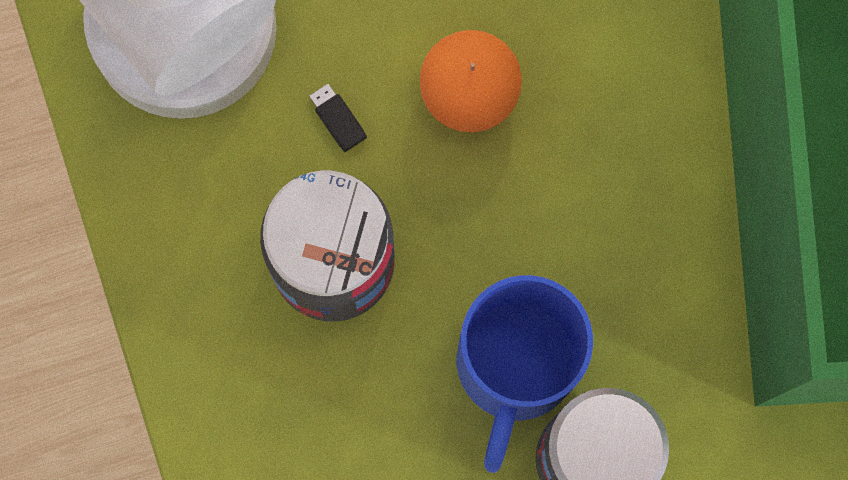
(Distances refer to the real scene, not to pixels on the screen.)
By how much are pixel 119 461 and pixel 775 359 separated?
862 millimetres

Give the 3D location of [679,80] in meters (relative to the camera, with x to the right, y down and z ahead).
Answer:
(0.162, -0.101, 1.198)

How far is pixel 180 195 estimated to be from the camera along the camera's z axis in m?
1.184

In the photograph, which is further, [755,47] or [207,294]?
[207,294]

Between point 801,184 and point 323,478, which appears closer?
point 801,184

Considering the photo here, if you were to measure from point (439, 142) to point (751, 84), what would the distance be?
200mm

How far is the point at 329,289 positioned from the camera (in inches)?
41.86

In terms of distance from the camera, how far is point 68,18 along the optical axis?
120.2 cm

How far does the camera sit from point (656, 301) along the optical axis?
3.853 feet

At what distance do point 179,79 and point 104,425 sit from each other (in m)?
0.756

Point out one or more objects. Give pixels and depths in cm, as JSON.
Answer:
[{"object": "plug", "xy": [338, 118], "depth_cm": 118.5}]

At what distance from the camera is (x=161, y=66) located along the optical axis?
1068 mm

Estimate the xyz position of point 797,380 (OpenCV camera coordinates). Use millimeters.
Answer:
(204, 77, 1034)

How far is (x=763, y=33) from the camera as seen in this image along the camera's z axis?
3.521ft

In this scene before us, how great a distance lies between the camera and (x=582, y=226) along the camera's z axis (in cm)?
118.2

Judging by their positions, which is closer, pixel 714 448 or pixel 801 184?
pixel 801 184

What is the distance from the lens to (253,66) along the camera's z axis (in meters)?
1.165

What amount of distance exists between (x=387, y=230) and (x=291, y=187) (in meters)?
0.060
